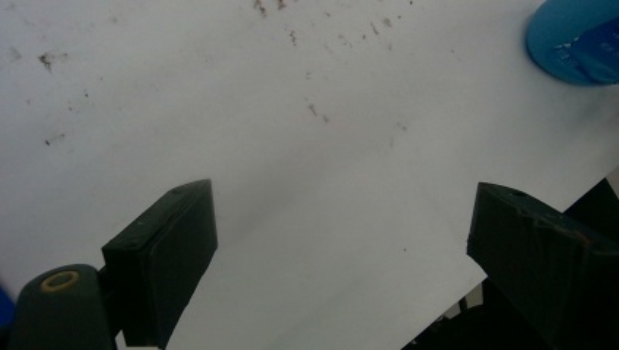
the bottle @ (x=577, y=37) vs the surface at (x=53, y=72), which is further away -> the bottle @ (x=577, y=37)
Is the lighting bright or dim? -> Dim
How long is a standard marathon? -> A standard marathon is about 42.2 kilometres long.
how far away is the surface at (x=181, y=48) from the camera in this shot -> approx. 0.18m
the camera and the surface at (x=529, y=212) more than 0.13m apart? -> nope
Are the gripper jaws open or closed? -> Open
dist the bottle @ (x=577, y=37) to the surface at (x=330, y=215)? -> approx. 0.19m
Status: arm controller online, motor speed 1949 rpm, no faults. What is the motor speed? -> The motor speed is 1949 rpm.
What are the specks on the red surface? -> The surface is white, with dark specks.
